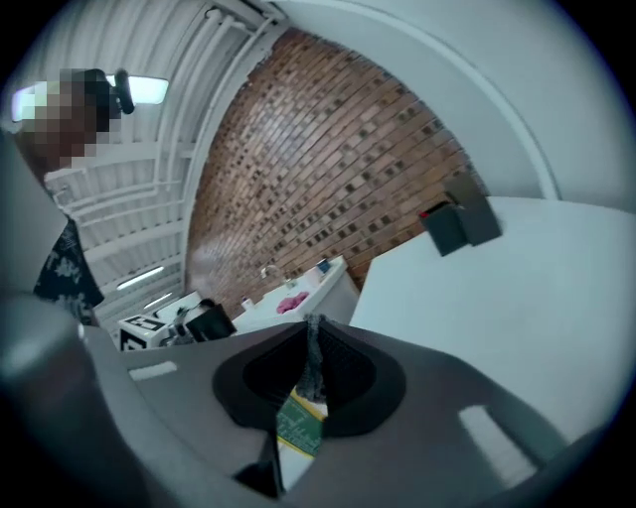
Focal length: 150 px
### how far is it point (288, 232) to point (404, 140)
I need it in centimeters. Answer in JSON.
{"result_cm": 85.1}

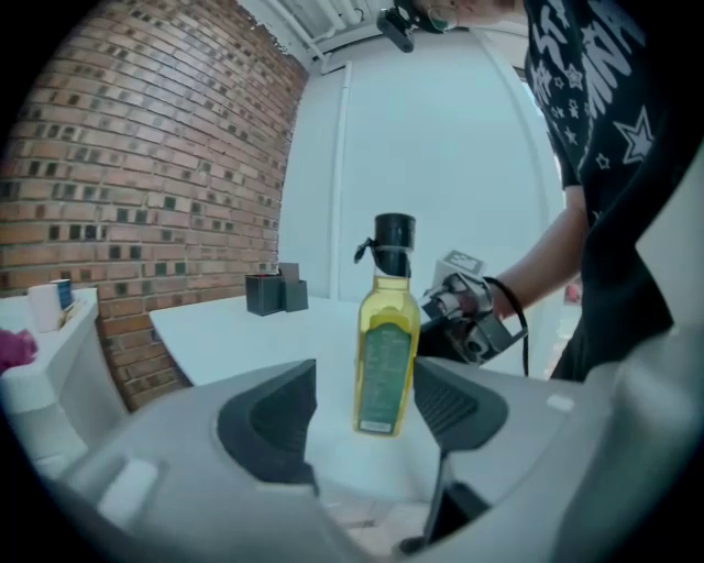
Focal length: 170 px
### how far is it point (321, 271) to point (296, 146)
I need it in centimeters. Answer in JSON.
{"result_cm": 77.6}

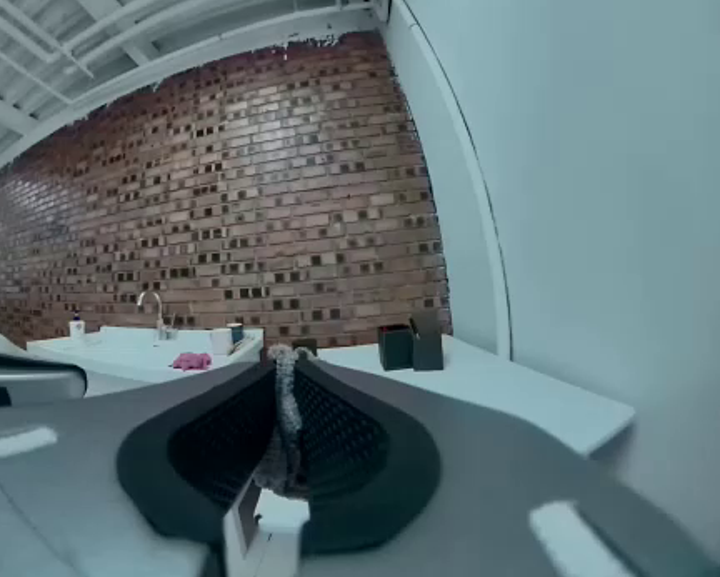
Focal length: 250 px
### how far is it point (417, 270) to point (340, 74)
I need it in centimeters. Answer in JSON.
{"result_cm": 106.8}

